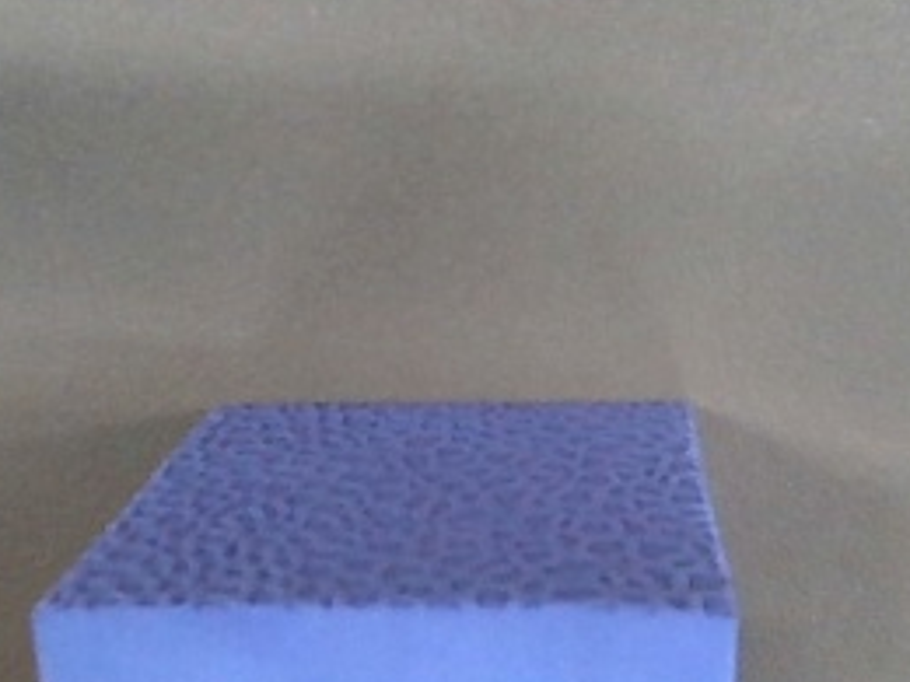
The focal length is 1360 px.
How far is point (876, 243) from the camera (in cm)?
16.4
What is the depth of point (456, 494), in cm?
13.8
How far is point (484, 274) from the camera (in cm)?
16.8
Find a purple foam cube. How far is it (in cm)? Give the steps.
Pixel: (372, 620)
Edges: (36, 638), (733, 638)
Size in pixels = 733 - 36 = 697 px
True size: about 5.8 cm
Depth = focal length * true size / size in pixels = 1360 * 5.8 / 697 = 11.3 cm
